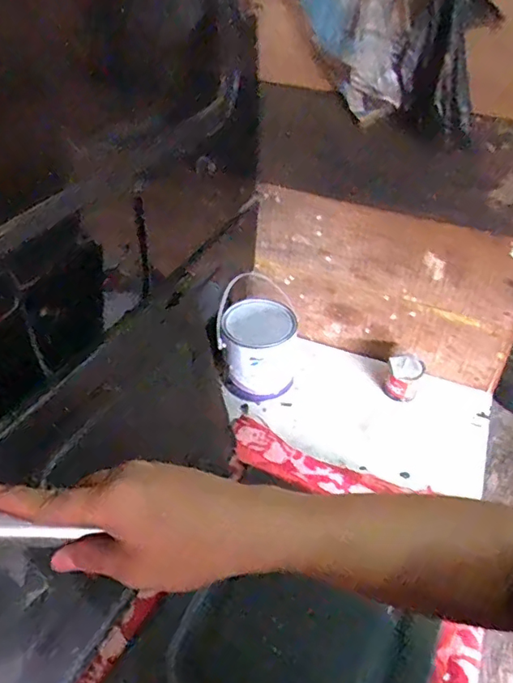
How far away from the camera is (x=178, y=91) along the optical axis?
871 mm

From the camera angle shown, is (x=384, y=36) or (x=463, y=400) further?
(x=463, y=400)

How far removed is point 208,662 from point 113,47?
3.032 ft

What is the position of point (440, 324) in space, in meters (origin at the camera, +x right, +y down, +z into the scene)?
(0.359, -0.033, 1.000)

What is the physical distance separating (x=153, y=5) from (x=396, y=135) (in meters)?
0.43

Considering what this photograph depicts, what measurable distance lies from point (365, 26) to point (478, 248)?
400mm

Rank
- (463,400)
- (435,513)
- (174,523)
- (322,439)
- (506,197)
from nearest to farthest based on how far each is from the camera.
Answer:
1. (174,523)
2. (435,513)
3. (506,197)
4. (322,439)
5. (463,400)

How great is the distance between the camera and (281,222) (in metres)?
1.01

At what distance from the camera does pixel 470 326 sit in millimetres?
973

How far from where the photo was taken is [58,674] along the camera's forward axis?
0.62 meters

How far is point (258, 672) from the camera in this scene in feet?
2.17

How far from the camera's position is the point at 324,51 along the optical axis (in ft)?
2.45

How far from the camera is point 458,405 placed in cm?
103.8

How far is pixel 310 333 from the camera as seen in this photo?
1145mm

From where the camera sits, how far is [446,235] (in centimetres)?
87.5

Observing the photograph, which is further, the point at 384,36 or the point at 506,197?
the point at 506,197

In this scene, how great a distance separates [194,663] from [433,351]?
0.69 meters

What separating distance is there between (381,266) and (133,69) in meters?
0.56

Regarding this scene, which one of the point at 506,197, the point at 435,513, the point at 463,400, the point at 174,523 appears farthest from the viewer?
the point at 463,400

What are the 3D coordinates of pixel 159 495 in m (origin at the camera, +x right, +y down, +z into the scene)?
(-0.056, 0.089, 0.306)

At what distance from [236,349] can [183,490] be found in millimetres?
658

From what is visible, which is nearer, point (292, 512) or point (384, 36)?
point (292, 512)

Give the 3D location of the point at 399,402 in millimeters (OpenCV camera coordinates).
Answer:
(282, 120, 1022)
